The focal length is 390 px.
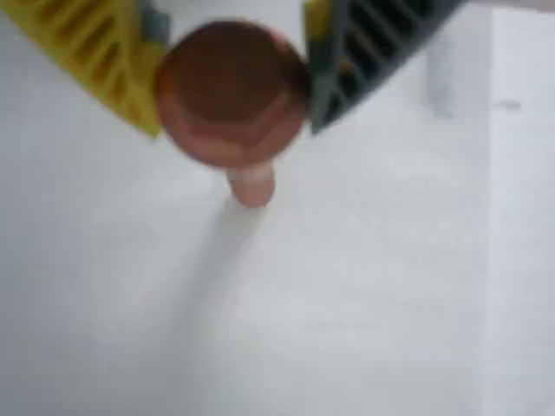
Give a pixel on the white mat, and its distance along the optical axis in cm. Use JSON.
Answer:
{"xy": [364, 287], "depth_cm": 20.1}

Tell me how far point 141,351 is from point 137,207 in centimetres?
8.4

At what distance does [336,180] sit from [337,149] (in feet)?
0.048

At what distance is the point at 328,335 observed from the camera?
21.1 centimetres

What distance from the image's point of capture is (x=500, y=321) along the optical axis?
205 millimetres

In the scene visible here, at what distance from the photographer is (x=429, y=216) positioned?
0.188 metres

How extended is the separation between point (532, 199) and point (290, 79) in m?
0.156

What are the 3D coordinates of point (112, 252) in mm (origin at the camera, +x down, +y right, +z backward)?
(25, -78, -199)

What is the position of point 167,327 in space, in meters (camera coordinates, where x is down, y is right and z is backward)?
(0.067, -0.054, -0.213)

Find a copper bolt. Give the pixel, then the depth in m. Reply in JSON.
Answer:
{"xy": [231, 87], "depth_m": 0.081}

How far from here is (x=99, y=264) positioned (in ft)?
0.660

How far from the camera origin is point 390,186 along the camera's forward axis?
0.184m

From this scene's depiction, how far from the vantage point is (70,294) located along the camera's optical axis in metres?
0.207

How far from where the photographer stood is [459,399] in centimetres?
22.1

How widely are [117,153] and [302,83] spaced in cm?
12.3

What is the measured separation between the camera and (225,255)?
19.8 cm
